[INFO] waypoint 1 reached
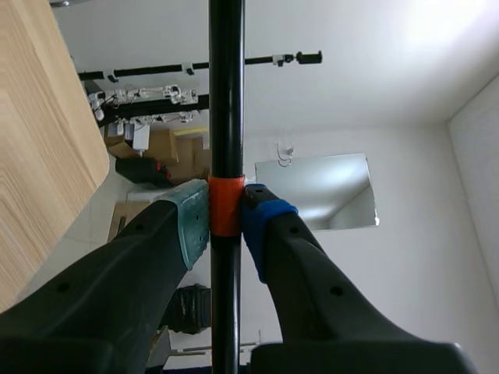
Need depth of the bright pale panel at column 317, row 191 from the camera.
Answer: Maybe 2.51 meters.
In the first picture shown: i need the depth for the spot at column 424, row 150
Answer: Its depth is about 2.46 meters.
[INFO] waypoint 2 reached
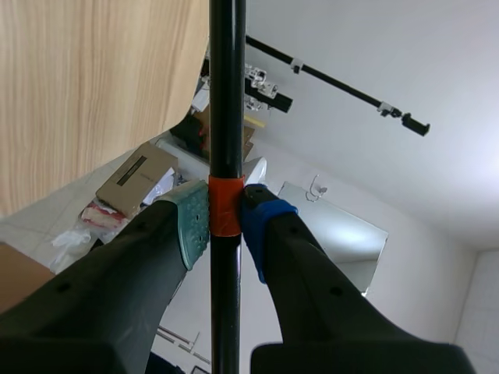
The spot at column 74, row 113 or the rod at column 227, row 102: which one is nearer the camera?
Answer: Going with the rod at column 227, row 102.
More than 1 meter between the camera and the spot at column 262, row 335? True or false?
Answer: true
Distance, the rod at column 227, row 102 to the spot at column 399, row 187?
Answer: It comes to 2.31 meters.
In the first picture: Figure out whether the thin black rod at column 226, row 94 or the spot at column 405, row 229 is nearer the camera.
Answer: the thin black rod at column 226, row 94
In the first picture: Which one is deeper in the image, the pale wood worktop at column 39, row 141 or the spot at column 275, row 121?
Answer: Probably the spot at column 275, row 121.
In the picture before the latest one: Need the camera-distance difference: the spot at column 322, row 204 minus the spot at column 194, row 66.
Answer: Estimated 1.53 meters.
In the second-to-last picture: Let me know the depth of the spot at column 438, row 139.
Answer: Looks like 2.47 meters.
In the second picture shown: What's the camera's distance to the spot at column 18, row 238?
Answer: That's 1.36 meters.
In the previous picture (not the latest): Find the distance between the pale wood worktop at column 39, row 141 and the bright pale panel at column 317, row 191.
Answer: Somewhere around 2.27 meters.
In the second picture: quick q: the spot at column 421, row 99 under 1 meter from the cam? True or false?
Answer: false
